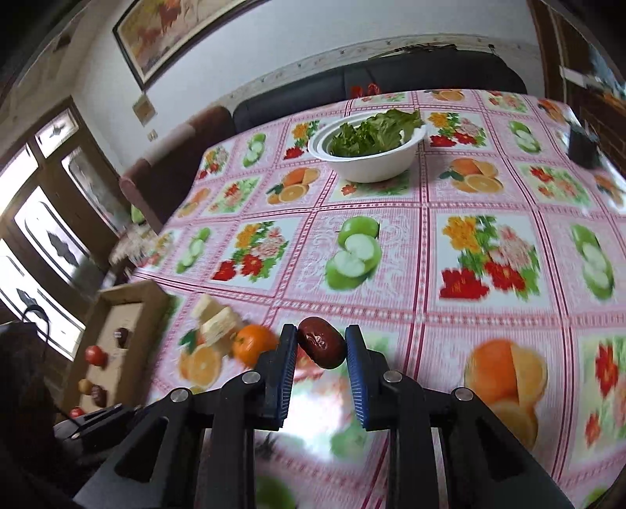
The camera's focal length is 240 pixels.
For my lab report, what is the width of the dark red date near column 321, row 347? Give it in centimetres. about 2.0 cm
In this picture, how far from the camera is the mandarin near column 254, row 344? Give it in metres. about 0.160 m
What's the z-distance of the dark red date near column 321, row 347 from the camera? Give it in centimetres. about 11.4 cm
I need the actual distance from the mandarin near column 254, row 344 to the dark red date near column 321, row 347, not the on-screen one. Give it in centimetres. about 6.7 cm
